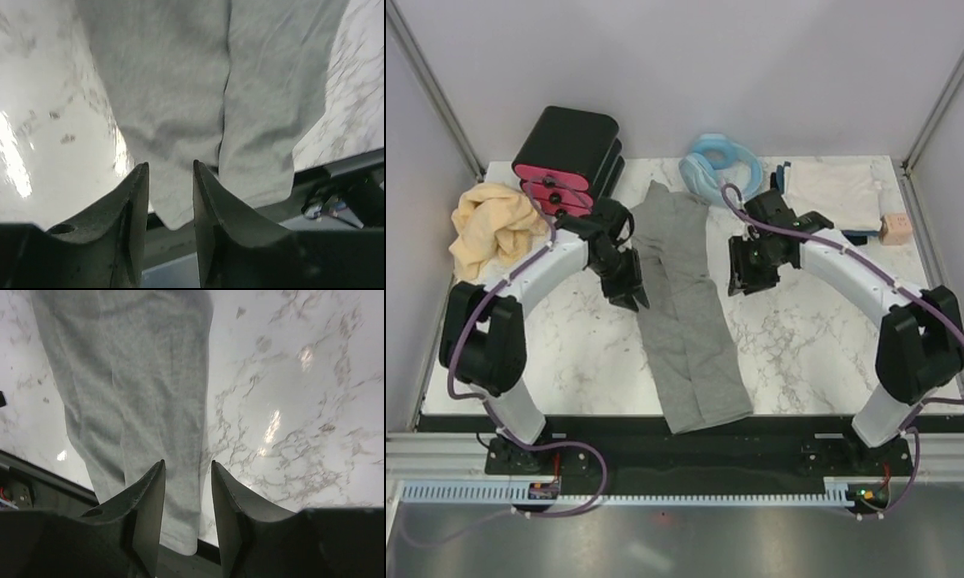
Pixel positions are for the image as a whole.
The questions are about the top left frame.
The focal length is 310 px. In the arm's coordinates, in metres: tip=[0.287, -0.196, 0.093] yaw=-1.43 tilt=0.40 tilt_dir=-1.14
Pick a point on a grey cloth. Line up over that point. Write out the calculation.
Grey cloth: pixel (176, 56)
Going straight down, the gripper lands at: (123, 77)
Gap right in the image: about 0.036 m
Gap up in the image: about 0.008 m
Image right, in the arm's axes = (cos(yaw), sin(yaw)) = (cos(-1.43), sin(-1.43)) = (0.140, -0.990)
Image up, in the arm's axes = (-sin(yaw), cos(yaw)) = (0.990, 0.140)
Move = gap right * image right + gap up * image up = 0.036 * (0.140, -0.990) + 0.008 * (0.990, 0.140) = (0.013, -0.035) m
Target = tip + move = (0.287, -0.196) + (0.013, -0.035) = (0.300, -0.231) m
Distance to move = sqrt(0.013^2 + (-0.035)^2) = 0.037 m
Lined up to begin with (within 0.02 m)? 0.037 >= 0.02, so no
